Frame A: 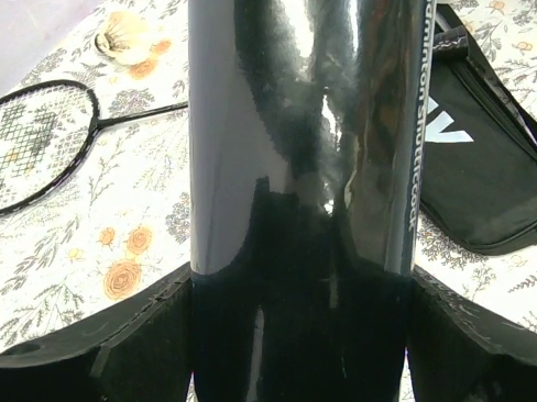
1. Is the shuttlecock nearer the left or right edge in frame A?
left
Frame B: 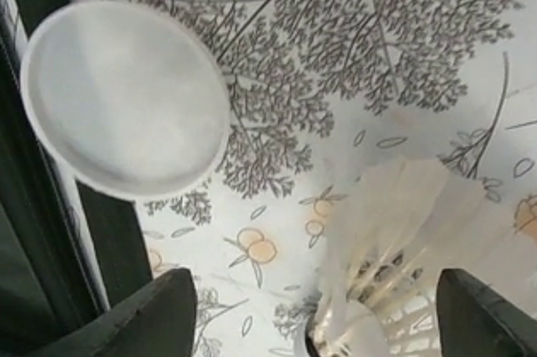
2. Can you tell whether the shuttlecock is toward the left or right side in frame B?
right
